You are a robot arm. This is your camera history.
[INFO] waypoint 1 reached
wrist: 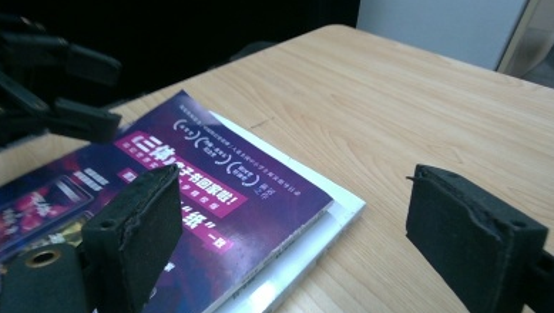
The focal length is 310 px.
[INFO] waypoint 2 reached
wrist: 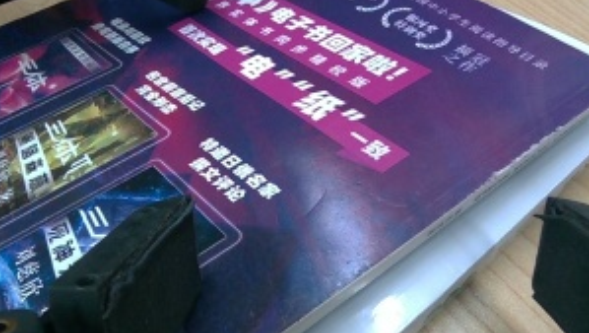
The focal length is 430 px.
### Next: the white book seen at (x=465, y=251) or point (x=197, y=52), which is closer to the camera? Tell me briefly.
That would be the white book seen at (x=465, y=251).

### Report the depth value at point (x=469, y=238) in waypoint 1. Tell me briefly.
Close to 2.8 inches.

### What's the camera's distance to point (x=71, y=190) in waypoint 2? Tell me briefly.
4.5 inches from the camera.

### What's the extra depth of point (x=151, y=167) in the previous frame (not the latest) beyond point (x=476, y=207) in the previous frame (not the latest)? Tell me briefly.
Estimated 6.5 inches.

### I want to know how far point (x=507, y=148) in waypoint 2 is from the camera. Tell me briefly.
I'd estimate 4.5 inches.

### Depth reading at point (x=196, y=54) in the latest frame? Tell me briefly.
About 6.5 inches.

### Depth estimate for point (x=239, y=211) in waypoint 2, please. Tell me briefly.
The camera is 4.3 inches from point (x=239, y=211) in waypoint 2.

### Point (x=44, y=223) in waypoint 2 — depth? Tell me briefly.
Approximately 4.2 inches.

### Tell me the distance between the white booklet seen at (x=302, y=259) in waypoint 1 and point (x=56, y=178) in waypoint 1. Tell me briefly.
~7.7 inches

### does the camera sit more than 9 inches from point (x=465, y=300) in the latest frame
No

